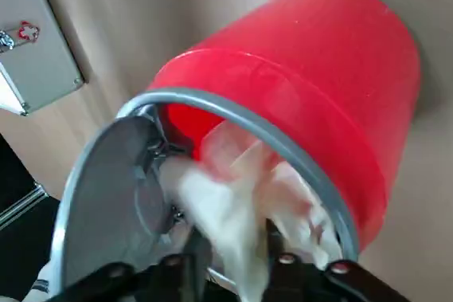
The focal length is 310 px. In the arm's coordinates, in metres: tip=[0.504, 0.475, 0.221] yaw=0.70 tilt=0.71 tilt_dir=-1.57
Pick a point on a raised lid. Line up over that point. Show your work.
Raised lid: pixel (103, 202)
Spot straight below the gripper: (238, 232)
Error right in the image: about -0.056 m
Error up in the image: about 0.020 m
Image right, in the arm's axes = (cos(yaw), sin(yaw)) = (cos(0.70), sin(0.70)) = (0.765, 0.644)
Image up, in the arm's axes = (-sin(yaw), cos(yaw)) = (-0.644, 0.765)
Move = error right * image right + error up * image up = -0.056 * (0.765, 0.644) + 0.020 * (-0.644, 0.765) = (-0.056, -0.021) m
Target = tip + move = (0.504, 0.475) + (-0.056, -0.021) = (0.448, 0.454) m
Distance to move = sqrt((-0.056)^2 + (-0.021)^2) = 0.060 m
Lined up before the move (within 0.02 m)? 0.060 >= 0.02, so no
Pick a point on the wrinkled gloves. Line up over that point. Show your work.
Wrinkled gloves: pixel (230, 202)
Spot straight below the gripper: (238, 232)
Error right in the image: about -0.006 m
Error up in the image: about 0.016 m
Image right, in the arm's axes = (cos(yaw), sin(yaw)) = (cos(0.70), sin(0.70)) = (0.765, 0.644)
Image up, in the arm's axes = (-sin(yaw), cos(yaw)) = (-0.644, 0.765)
Move = error right * image right + error up * image up = -0.006 * (0.765, 0.644) + 0.016 * (-0.644, 0.765) = (-0.015, 0.008) m
Target = tip + move = (0.504, 0.475) + (-0.015, 0.008) = (0.489, 0.483) m
Distance to move = sqrt((-0.015)^2 + 0.008^2) = 0.017 m
Lined up before the move (within 0.02 m)? 0.017 < 0.02, so yes
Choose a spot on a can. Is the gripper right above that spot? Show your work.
Can: pixel (333, 75)
Spot straight below the gripper: (238, 232)
Error right in the image: about 0.018 m
Error up in the image: about 0.060 m
Image right, in the arm's axes = (cos(yaw), sin(yaw)) = (cos(0.70), sin(0.70)) = (0.765, 0.644)
Image up, in the arm's axes = (-sin(yaw), cos(yaw)) = (-0.644, 0.765)
Move = error right * image right + error up * image up = 0.018 * (0.765, 0.644) + 0.060 * (-0.644, 0.765) = (-0.025, 0.057) m
Target = tip + move = (0.504, 0.475) + (-0.025, 0.057) = (0.479, 0.532) m
Distance to move = sqrt((-0.025)^2 + 0.057^2) = 0.062 m
Lined up (within 0.02 m)? 0.062 >= 0.02, so no
